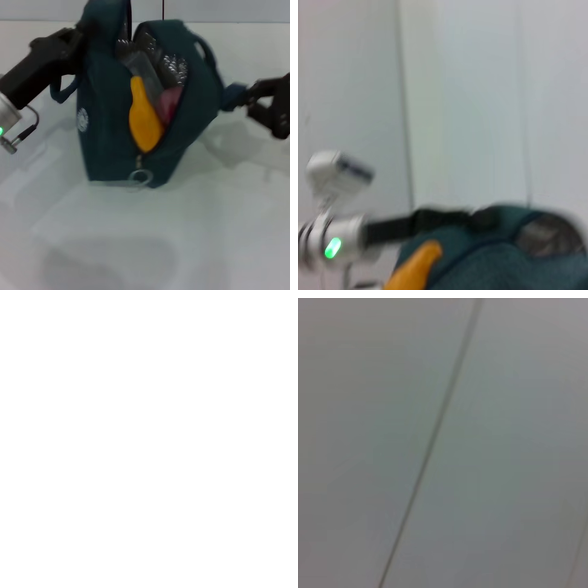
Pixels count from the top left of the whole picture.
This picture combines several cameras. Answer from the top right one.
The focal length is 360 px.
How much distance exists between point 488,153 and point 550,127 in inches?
8.96

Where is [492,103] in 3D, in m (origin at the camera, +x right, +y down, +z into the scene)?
(0.107, -0.090, 0.796)

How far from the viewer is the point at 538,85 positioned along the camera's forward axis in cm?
64.8

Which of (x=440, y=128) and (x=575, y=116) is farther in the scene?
(x=440, y=128)

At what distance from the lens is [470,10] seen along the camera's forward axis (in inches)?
32.33

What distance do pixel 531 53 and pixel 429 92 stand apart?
51.0cm

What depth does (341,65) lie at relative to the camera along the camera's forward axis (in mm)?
1286

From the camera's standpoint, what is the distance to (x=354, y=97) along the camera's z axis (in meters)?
1.307

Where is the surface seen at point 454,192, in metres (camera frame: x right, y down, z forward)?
(0.034, 0.138, 1.050)

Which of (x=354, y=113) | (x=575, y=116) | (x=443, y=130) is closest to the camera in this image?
(x=575, y=116)

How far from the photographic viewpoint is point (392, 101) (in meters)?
1.332

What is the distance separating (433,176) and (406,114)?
282mm

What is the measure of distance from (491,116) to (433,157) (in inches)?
15.66

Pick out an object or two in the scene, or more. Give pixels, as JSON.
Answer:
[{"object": "bag", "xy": [512, 257]}, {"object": "banana", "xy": [416, 268]}]

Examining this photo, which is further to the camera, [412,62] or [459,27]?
[412,62]

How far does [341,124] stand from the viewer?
1314 millimetres

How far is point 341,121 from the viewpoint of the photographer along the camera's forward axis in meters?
1.312

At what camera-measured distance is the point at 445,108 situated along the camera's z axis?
1.022 m
